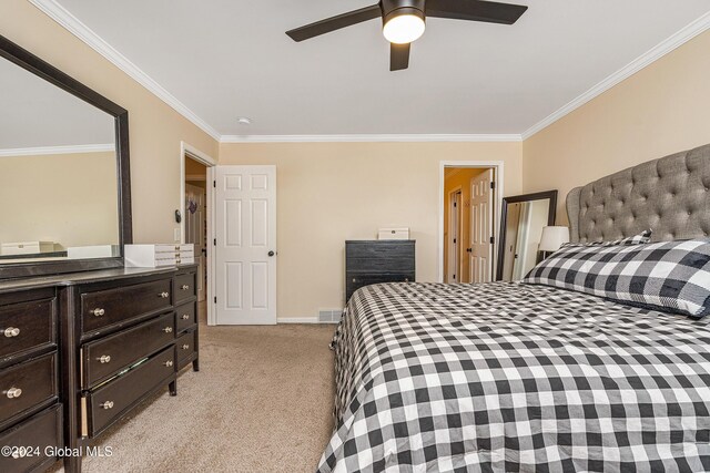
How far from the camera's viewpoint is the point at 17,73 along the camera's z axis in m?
1.56

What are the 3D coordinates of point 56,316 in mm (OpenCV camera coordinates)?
(-1235, 330, 1317)

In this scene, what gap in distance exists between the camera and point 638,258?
1.64m

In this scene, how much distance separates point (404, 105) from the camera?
3121 millimetres

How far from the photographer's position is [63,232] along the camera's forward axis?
1788 millimetres

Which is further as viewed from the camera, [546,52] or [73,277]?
[546,52]

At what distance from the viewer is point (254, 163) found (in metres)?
4.06

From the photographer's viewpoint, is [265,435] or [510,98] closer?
[265,435]

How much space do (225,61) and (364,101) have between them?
124 cm

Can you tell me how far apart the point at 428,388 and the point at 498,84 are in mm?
2687

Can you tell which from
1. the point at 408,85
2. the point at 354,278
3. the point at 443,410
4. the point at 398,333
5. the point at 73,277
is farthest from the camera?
the point at 354,278

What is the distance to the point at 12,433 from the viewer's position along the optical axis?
3.71ft

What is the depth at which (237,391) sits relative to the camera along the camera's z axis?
221 centimetres

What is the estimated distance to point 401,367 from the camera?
3.07 ft

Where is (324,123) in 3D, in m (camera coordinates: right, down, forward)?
(-0.34, -1.27, 3.58)

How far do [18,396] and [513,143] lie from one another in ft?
15.3

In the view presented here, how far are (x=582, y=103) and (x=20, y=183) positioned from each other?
406 centimetres

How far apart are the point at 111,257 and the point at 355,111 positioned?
244 centimetres

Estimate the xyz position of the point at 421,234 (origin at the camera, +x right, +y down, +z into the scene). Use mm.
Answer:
(839, -28, 4055)

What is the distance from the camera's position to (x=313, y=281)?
4.05 meters

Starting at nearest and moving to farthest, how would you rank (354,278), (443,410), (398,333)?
(443,410) < (398,333) < (354,278)

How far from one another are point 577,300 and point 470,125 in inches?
102

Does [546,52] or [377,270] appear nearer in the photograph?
[546,52]
